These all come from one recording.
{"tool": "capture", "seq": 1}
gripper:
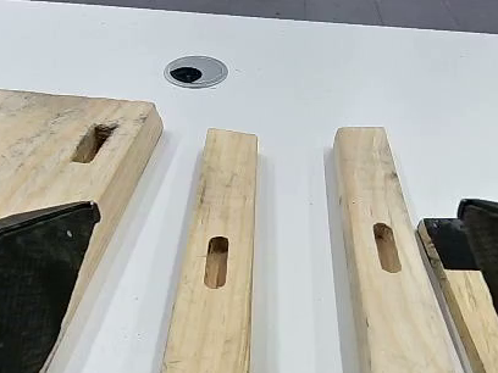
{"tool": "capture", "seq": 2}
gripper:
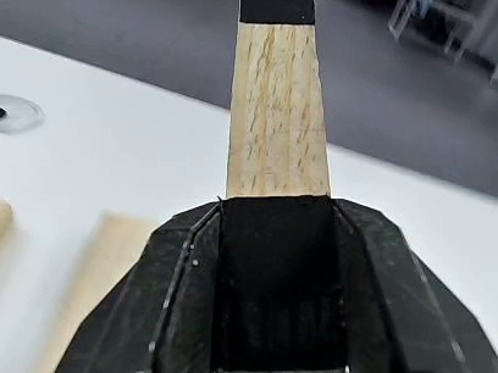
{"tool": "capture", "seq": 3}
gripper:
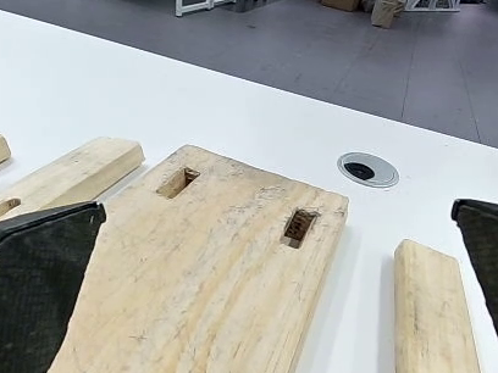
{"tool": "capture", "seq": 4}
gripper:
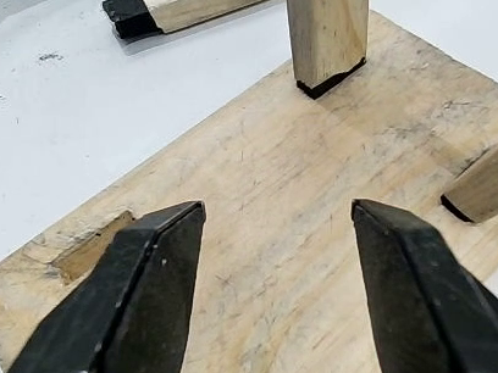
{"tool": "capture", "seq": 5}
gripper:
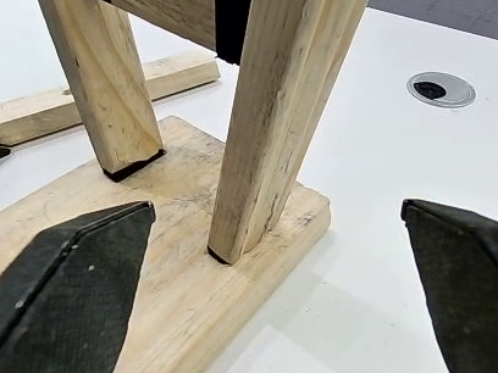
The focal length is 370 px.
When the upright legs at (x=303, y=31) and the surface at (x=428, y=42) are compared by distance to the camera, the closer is the upright legs at (x=303, y=31).
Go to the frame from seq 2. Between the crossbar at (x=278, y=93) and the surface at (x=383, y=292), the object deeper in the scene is the crossbar at (x=278, y=93).
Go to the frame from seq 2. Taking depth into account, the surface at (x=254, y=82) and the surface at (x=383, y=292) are 8.0cm apart.
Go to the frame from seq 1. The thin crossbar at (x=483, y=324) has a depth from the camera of 16.6cm.
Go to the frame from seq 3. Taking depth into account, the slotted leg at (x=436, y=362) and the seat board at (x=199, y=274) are 12.5cm apart.
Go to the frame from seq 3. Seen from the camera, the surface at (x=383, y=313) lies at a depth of 21.9cm.
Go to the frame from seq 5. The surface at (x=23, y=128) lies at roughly 29.1cm from the camera.
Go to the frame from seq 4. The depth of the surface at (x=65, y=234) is 17.1cm.
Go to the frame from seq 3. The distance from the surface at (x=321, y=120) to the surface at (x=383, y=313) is 26.1cm.
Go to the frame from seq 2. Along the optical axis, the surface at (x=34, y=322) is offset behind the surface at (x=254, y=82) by 7.5cm.
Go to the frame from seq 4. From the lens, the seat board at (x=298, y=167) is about 16.6cm away.
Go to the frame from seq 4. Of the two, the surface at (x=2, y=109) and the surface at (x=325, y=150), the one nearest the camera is the surface at (x=325, y=150).
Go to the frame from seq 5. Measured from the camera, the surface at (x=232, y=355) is 17.9cm away.
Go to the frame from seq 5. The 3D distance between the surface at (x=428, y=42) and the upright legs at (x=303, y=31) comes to 35.1cm.
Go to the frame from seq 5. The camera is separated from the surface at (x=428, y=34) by 39.5cm.
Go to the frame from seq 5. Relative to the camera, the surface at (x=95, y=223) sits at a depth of 7.9cm.
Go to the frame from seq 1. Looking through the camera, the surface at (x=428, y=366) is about 15.0cm away.
